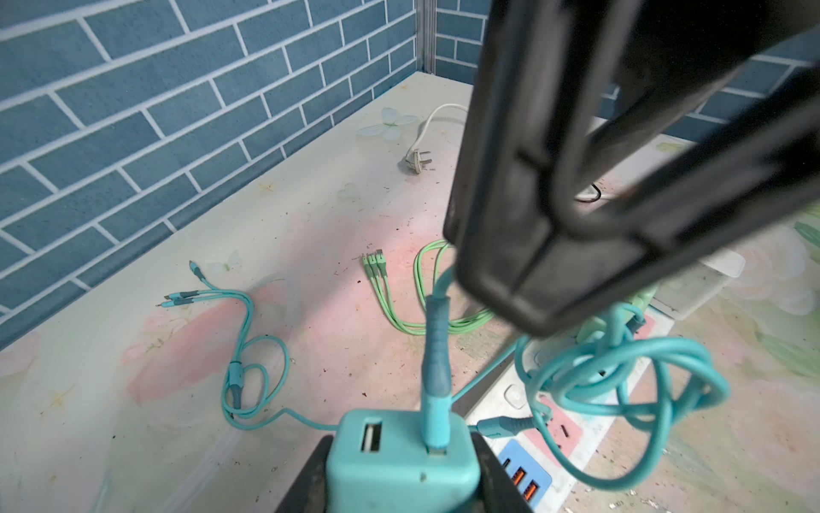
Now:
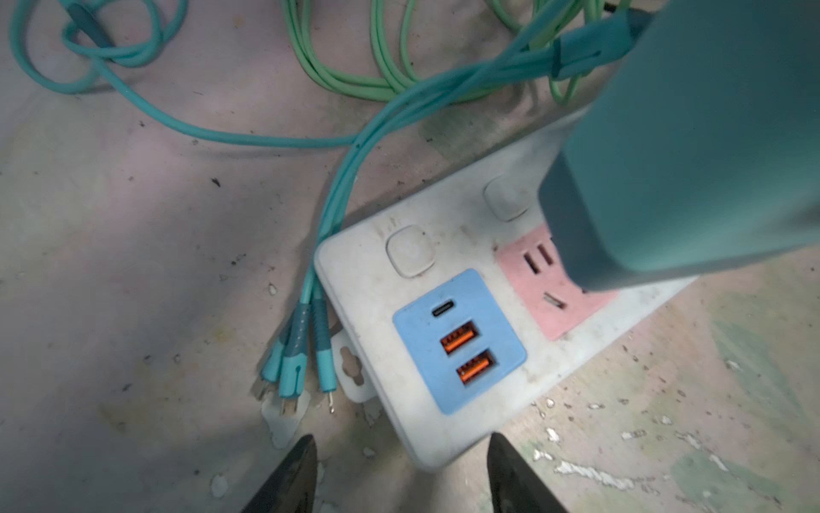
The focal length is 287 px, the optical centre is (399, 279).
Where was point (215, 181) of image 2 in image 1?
[364, 394]
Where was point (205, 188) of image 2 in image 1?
[359, 398]
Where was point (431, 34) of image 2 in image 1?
[450, 290]
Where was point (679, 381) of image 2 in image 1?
[633, 466]
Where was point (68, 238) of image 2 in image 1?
[302, 438]
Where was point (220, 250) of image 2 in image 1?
hidden
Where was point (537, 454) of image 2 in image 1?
out of view
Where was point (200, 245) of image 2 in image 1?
hidden
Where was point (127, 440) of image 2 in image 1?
out of view
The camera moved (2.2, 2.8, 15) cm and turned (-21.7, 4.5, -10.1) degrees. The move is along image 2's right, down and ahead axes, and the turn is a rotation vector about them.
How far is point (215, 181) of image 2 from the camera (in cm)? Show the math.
In image 1: (364, 394)
Lens distortion: small, but non-square pixels can throw off triangulation
Depth ≈ 13.3 cm
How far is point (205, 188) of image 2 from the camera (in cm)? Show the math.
In image 1: (359, 398)
Lens distortion: small, but non-square pixels can throw off triangulation
Depth ≈ 13.2 cm
